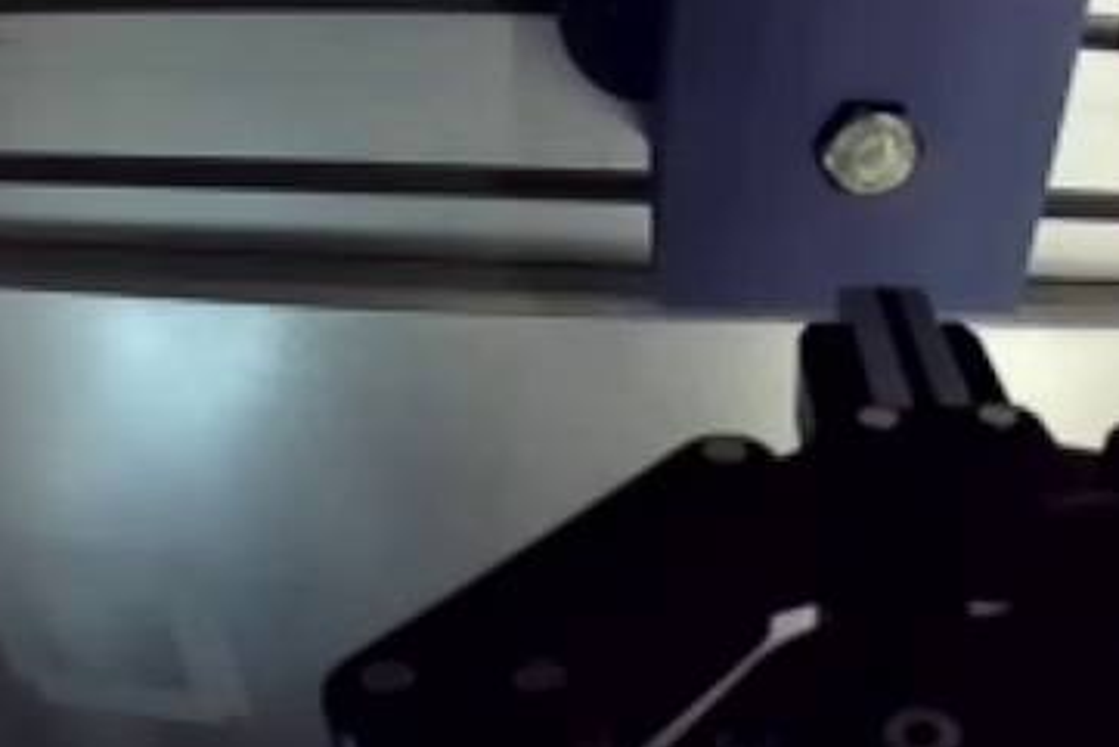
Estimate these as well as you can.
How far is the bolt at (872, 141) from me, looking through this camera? 21.4 cm.
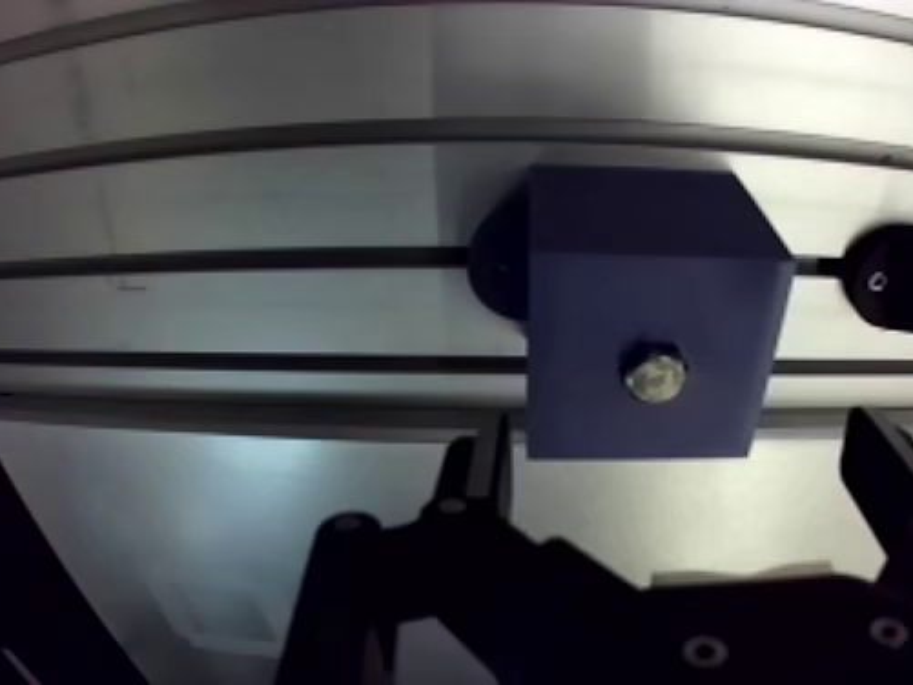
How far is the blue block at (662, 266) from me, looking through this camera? 18.8 cm.
